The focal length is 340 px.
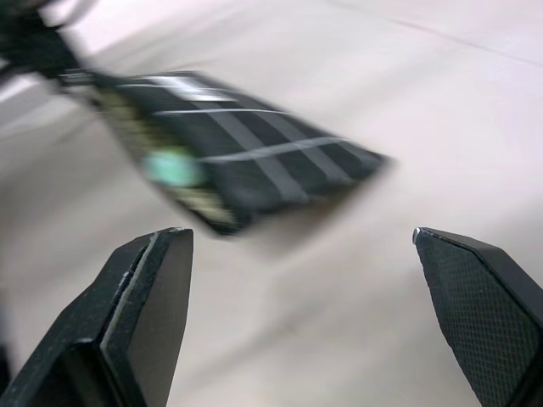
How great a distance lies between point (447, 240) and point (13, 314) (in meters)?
0.27

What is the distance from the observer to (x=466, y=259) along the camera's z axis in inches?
3.01

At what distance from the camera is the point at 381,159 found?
7.92 inches

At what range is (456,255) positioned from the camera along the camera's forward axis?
8.1cm

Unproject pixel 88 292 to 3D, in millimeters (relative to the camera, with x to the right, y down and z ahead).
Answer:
(-33, 16, 61)

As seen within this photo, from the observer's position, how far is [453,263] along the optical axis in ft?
0.27

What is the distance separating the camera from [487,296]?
6.9 cm

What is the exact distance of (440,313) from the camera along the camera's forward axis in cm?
8.9

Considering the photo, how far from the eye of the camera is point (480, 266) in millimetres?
71

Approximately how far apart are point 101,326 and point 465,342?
7.8 centimetres

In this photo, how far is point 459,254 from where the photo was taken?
7.9 cm

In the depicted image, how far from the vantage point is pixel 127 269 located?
0.218 feet

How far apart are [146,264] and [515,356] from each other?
72 millimetres

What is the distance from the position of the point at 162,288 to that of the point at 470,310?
0.223 ft

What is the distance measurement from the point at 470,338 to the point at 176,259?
70mm

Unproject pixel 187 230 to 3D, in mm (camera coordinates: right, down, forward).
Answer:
(-22, 7, 92)

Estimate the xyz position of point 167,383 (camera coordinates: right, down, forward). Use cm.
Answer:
(-2.1, 3.9, 7.2)
